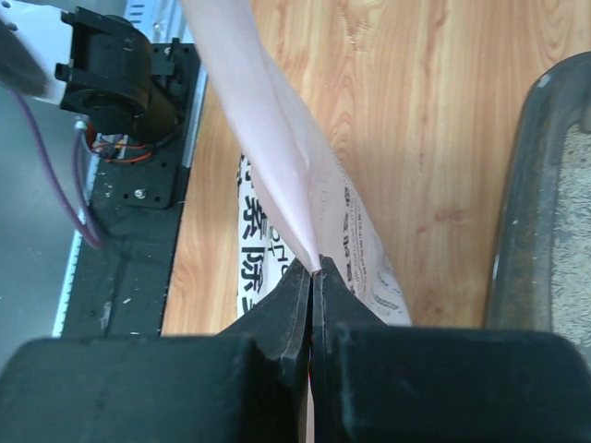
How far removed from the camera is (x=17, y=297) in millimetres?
474

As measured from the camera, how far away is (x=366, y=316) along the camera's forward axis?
0.294 ft

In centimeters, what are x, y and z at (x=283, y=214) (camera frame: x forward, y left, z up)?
(12.0, 0.3, 0.2)

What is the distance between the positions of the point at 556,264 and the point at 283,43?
1.194 ft

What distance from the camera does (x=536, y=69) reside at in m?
0.384

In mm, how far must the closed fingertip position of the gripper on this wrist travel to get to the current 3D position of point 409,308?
259

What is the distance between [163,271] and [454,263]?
30.4 cm

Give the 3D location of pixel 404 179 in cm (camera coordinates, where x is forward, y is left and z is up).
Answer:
(39.6, -11.1, 4.2)

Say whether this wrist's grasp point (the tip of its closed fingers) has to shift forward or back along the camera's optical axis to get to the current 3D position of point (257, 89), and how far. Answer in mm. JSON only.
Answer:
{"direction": "back", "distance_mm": 26}

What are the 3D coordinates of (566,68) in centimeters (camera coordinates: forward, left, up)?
(30.9, -22.0, 12.4)

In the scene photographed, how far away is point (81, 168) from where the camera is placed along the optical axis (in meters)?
0.483

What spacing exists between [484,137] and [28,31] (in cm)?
40.3

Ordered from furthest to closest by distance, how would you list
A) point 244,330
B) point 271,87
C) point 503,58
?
point 503,58, point 271,87, point 244,330

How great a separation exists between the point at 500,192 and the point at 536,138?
0.083m

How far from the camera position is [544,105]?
30.5cm

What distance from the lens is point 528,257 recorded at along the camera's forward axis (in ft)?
0.902

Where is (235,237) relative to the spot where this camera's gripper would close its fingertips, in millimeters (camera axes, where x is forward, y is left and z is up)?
(279, 63, 0)

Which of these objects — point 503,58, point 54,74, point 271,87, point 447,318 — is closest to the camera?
point 271,87

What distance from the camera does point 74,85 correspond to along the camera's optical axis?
317 mm

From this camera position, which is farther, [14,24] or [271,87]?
[14,24]

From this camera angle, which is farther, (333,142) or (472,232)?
(333,142)

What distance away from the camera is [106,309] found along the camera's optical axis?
1.453 ft

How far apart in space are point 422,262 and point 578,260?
0.136m

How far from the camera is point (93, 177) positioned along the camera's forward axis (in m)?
0.477

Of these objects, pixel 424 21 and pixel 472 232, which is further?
pixel 424 21

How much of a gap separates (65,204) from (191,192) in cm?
15.2

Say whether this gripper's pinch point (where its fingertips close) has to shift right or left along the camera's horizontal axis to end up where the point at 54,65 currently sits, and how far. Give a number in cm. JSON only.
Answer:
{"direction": "left", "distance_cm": 18.7}
